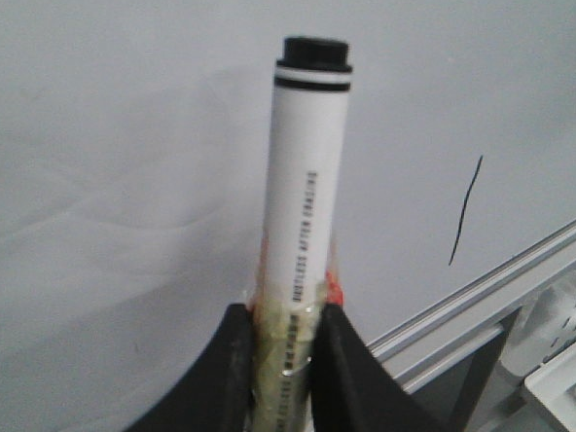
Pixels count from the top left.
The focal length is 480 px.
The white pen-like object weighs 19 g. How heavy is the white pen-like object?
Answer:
19 g
Is the surface at <183, 135> more remote from the camera than the surface at <374, 260>? (yes/no)
Answer:
no
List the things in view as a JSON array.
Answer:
["white pen-like cylinder with black end", "dark gripper fingers", "pale grey surface", "thin dark mark", "light grey diagonal rail"]
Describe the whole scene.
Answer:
A white cylindrical object with a black tip stands in the foreground, held by dark gripper fingers, with some red showing behind its lower part. Behind it is a pale grey, slightly wrinkled surface with a thin dark mark on the right. A light grey rail-like edge runs diagonally across the lower right.
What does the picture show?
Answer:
A white, pen-like cylinder with a black end is held upright between dark gripper fingers in front of a pale grey surface.
How far away from the viewer does the surface at <186, 170> sit? No need to be exact. Write numbers in words.
Answer:
thirteen centimetres
Camera-to-surface at <30, 389> range? No need to be exact. Write numbers in words.
Answer:
fifteen centimetres
closer one? the surface at <406, 270> / the white marker pen near <305, 233>
Answer:
the white marker pen near <305, 233>
